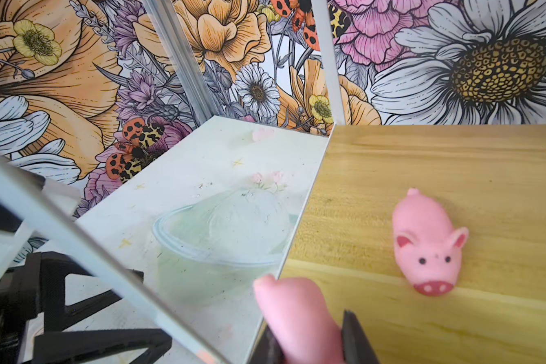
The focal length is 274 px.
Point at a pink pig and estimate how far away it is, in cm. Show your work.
Location: (296, 306)
Edges: (279, 343), (339, 330)
Size in the image = √((339 - 279)² + (343 - 330)²) = 61 px
Real size ≈ 1.8 cm
Distance from the camera = focal length · real size / size in the image = 274 · 1.8 / 61 = 8.1 cm
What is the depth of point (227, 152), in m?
0.571
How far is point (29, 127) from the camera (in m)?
0.469
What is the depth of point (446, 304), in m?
0.131
